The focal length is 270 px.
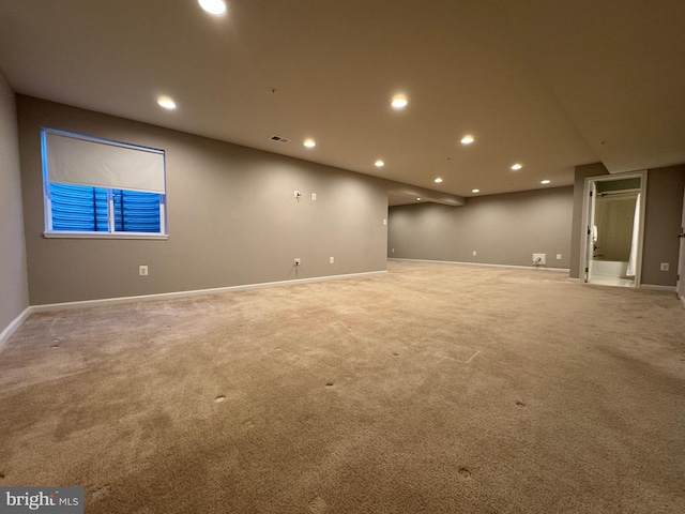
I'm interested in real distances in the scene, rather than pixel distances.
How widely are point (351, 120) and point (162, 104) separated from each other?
233 centimetres

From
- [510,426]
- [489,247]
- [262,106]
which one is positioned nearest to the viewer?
[510,426]

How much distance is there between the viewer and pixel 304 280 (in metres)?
5.56

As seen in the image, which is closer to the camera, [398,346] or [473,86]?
[398,346]

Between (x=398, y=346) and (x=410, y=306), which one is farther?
(x=410, y=306)

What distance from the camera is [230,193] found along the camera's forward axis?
457 cm

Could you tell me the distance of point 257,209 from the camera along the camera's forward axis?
487cm

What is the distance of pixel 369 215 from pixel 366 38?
185 inches

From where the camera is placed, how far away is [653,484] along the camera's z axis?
0.99 metres

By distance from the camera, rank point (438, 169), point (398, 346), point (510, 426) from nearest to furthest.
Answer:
point (510, 426)
point (398, 346)
point (438, 169)

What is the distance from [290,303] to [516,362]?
2688mm

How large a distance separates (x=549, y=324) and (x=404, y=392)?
2.25 metres

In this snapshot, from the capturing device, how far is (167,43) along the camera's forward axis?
2227mm

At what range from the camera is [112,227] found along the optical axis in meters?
3.71

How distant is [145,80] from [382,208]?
5.32m

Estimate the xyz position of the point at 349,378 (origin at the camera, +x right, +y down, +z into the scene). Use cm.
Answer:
(5, 79, 175)

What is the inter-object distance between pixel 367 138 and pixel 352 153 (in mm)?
796

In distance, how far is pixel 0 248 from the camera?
2.38 m

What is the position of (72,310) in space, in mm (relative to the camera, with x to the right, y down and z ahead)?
(-3356, 658, 3348)

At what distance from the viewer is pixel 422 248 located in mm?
10758

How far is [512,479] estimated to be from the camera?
101 cm

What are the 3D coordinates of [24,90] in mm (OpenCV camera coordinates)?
(-3500, -1829, 2963)

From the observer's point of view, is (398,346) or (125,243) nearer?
(398,346)
